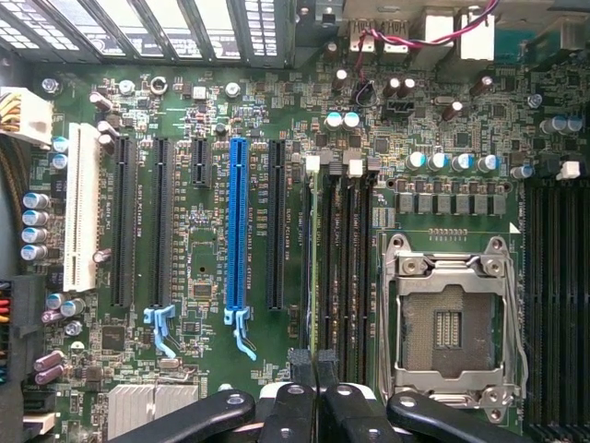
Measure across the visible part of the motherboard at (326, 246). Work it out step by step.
Real span ≈ 30.0 cm
Edge pixels: (22, 253), (575, 241)
Apparent span = sqrt((575 - 22)^2 + (253 - 241)^2) = 553 px
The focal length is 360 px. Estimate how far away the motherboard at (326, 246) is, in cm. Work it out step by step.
Distance = focal length * real span / apparent span = 360 * 30.0 / 553 = 19.5 cm
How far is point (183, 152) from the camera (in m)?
0.200
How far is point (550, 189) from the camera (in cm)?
20.0
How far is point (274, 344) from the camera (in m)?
0.198
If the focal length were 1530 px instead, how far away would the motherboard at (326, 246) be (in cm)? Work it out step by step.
Distance = focal length * real span / apparent span = 1530 * 30.0 / 553 = 83.0 cm
